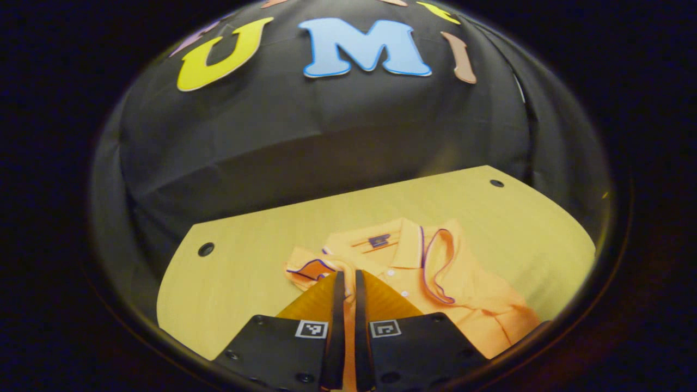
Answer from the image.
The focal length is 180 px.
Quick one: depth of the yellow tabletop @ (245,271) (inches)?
10.6 in, roughly.
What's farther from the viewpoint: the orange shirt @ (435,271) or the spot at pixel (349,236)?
I think the spot at pixel (349,236).
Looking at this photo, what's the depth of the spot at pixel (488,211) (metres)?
It's roughly 0.338 m from the lens.
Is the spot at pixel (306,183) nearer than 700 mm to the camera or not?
yes
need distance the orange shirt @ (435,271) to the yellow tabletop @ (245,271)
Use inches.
13.3 in or so.
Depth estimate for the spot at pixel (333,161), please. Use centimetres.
It's 48.6 cm away.
